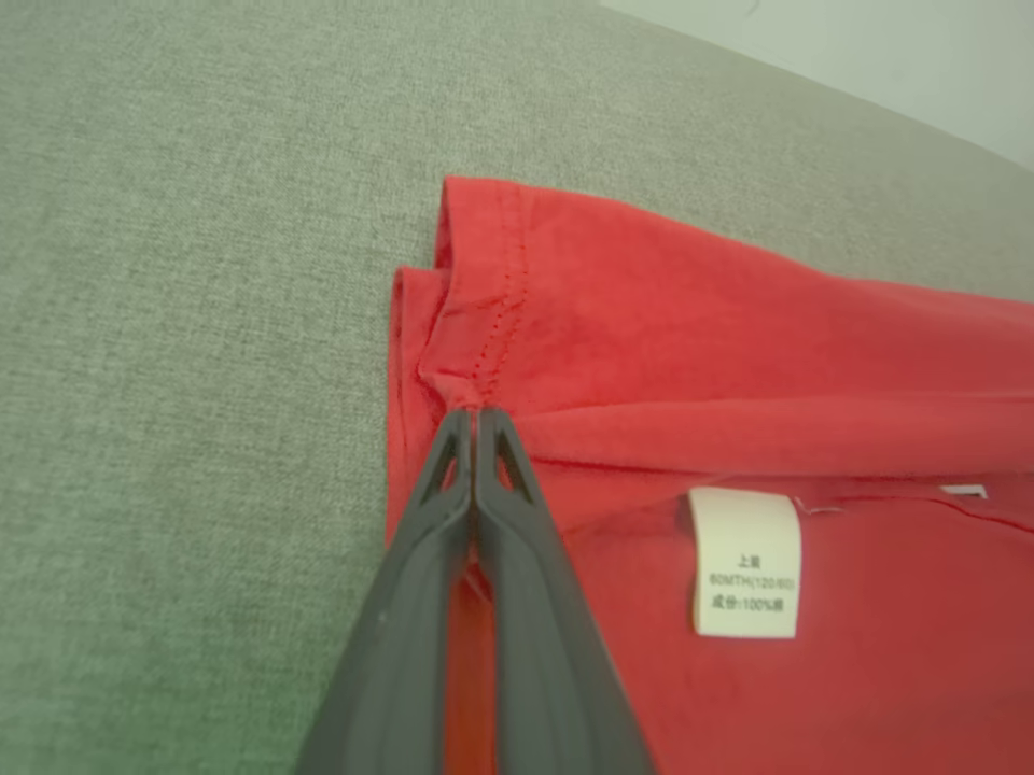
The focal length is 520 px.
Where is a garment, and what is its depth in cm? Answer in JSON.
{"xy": [694, 364], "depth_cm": 13.9}
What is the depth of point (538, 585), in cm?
6.8
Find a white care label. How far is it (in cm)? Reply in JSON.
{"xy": [746, 520], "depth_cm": 12.2}
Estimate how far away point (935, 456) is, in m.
0.14
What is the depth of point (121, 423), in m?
0.10
